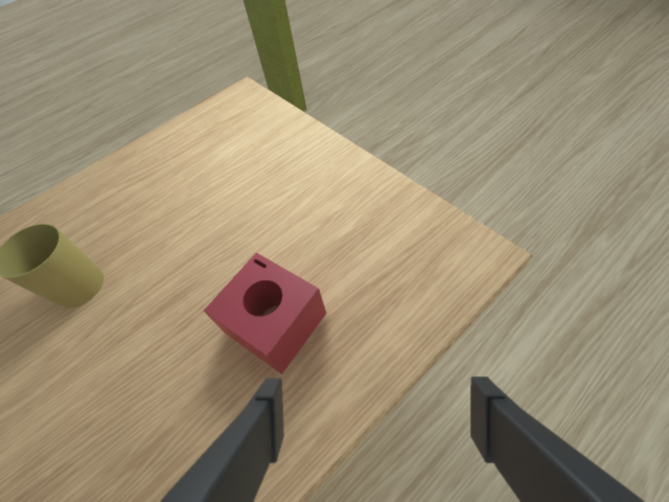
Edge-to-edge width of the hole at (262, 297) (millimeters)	44
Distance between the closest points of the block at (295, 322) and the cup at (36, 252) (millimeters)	199
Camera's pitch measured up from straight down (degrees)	34
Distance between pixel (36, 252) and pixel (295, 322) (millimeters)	373
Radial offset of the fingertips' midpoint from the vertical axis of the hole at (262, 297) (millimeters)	190
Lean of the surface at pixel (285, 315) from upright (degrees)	90
